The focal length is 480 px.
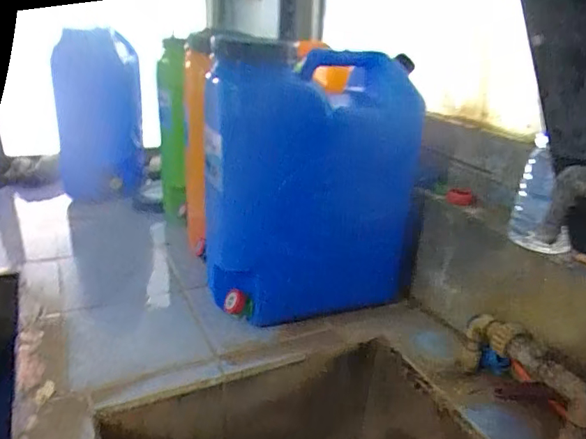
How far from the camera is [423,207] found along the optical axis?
0.83 m

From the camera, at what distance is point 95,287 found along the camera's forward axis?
1.17 m

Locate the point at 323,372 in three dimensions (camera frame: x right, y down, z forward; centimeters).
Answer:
(4.8, 24.5, 76.8)

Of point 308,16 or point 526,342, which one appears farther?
point 308,16

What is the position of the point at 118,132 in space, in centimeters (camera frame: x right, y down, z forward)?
(-45.0, -22.5, 123.7)

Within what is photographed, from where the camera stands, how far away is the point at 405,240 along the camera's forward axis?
854mm

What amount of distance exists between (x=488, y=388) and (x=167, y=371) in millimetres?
450

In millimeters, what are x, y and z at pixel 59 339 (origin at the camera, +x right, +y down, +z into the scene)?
(-364, 186, 749)

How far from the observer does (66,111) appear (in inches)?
45.61

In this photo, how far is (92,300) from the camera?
1159 millimetres

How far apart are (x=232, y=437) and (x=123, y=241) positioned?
620 mm

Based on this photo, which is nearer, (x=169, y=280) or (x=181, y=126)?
(x=181, y=126)

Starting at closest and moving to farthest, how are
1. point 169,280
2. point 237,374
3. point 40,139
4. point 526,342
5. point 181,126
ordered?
point 526,342
point 237,374
point 181,126
point 169,280
point 40,139

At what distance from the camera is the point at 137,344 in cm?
109.6

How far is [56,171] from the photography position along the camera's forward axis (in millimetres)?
1228

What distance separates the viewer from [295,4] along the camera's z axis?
1.14m

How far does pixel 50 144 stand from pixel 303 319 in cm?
83.5

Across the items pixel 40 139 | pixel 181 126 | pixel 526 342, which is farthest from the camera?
pixel 40 139

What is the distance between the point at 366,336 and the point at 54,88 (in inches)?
36.06

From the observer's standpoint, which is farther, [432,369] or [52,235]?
[52,235]

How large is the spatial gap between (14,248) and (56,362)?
0.71 m

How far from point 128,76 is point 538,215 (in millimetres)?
1015

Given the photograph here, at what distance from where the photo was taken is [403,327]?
836 mm
